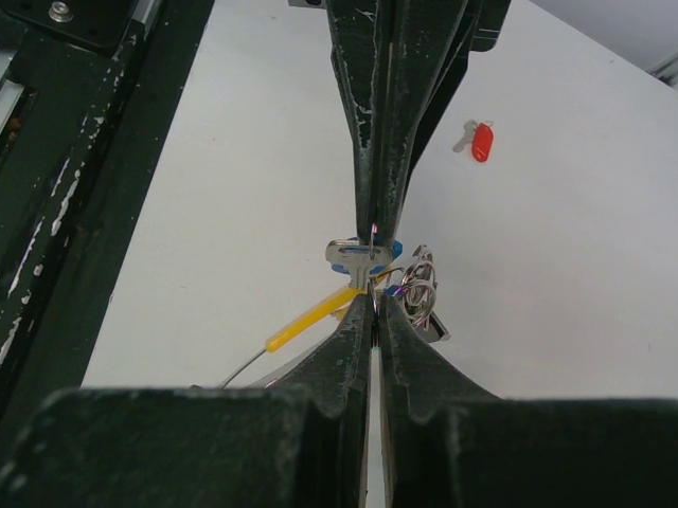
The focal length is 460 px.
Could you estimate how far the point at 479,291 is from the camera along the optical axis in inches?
16.13

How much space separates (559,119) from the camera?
540mm

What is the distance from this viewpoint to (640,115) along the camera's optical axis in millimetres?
615

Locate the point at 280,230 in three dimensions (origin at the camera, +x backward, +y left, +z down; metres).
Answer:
(-0.357, 0.044, -0.018)

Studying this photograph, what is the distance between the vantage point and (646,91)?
644mm

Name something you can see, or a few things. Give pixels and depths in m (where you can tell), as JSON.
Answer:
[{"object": "blue-headed key", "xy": [352, 255], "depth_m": 0.152}, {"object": "keyring", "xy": [418, 284]}]

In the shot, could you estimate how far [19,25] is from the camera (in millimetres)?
328

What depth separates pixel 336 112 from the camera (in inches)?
16.22

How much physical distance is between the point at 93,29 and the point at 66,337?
22.0 cm

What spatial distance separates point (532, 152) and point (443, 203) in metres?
0.16

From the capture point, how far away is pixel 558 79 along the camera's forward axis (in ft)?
1.85

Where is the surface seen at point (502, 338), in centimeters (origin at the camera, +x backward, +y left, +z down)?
(-40.4, -14.9, 7.7)

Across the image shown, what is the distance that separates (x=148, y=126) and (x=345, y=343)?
0.31 metres

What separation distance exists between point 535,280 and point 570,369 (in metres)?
0.09

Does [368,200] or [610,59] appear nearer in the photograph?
[368,200]

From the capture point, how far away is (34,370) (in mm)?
280

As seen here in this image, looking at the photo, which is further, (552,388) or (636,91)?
(636,91)

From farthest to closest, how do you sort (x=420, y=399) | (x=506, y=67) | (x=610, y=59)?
(x=610, y=59), (x=506, y=67), (x=420, y=399)
